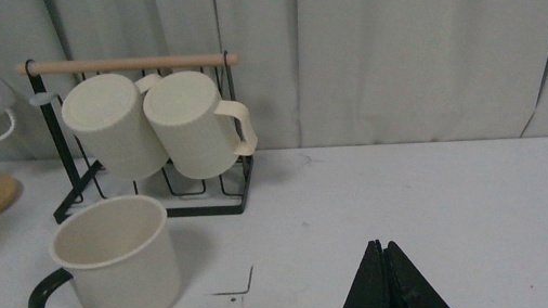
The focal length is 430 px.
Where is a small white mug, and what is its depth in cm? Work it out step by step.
Position in the image: (102, 110)
Endpoints: (107, 73), (120, 177)
Apparent size = sqrt((120 - 107)^2 + (177 - 73)^2) = 105 px
Physical size ≈ 11.4 cm
Depth = focal length * physical size / apparent size = 430 * 11.4 / 105 = 46.7 cm
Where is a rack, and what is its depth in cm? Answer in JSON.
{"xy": [205, 201], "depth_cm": 54.1}
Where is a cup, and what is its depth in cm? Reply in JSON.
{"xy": [114, 247], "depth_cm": 42.1}
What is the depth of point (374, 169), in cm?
60.9
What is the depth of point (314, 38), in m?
0.540
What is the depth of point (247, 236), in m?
0.492
